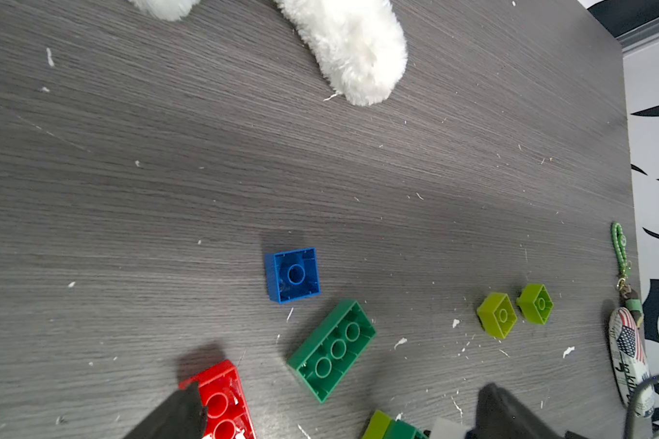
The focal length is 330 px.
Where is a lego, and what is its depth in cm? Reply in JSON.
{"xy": [323, 358], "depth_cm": 22.6}
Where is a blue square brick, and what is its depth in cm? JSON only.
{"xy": [291, 268], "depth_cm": 22.9}
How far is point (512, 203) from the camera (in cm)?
40.5
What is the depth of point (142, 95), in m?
0.203
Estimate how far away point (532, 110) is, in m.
0.456
